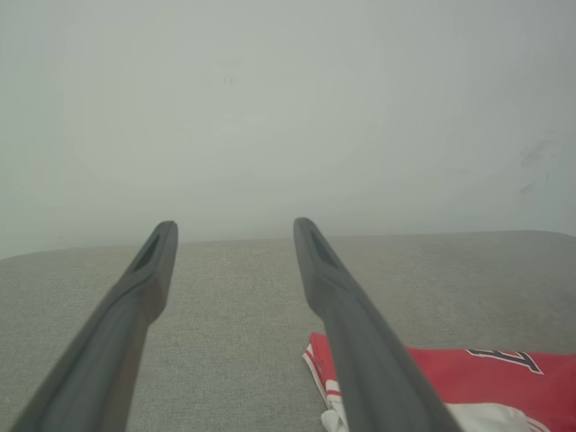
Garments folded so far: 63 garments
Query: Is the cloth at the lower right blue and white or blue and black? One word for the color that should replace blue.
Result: Red
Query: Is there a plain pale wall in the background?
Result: Yes, there is.
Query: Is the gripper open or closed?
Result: The gripper is open.
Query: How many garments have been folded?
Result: 63 garments have been folded so far.
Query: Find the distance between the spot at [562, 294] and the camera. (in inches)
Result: 16.6 inches
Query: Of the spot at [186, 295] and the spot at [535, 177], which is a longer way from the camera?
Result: The spot at [535, 177]
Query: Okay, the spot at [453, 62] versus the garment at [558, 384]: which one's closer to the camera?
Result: The garment at [558, 384]
